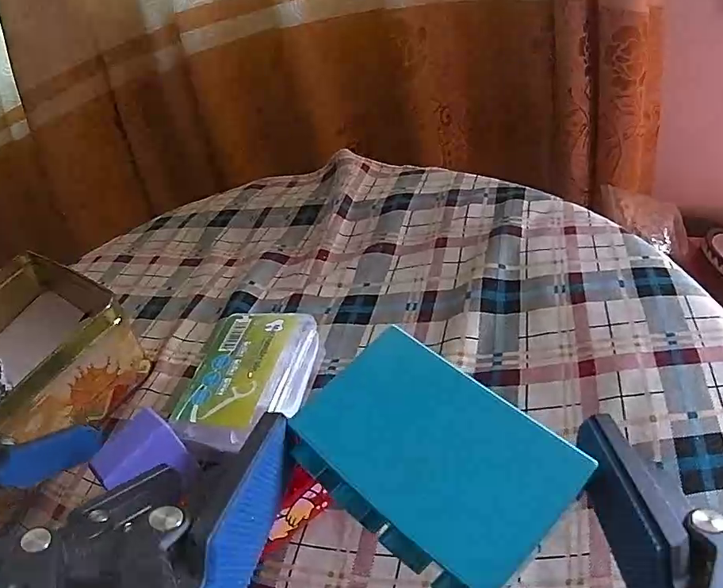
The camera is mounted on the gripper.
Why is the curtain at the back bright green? It isn't green; it's orange-brown.
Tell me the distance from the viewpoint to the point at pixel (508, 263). I'd say 261 millimeters.
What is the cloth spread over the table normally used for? It is used to cover and protect a table.
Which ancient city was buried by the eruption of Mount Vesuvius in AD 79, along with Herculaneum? Pompeii
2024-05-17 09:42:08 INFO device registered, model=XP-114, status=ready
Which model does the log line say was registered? XP-114
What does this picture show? A gripper is at a teal box above a table with a plaid cloth, with a metal tin, a clear plastic case and a purple block on the left and a curtain behind.
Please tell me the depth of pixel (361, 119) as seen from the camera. 637 millimeters or so.
